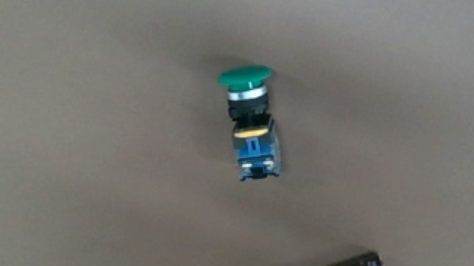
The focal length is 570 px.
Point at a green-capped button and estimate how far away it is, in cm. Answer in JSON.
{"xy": [245, 79], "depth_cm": 39.6}
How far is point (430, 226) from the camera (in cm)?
45.1
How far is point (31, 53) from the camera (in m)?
0.439
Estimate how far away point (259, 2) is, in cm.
41.3
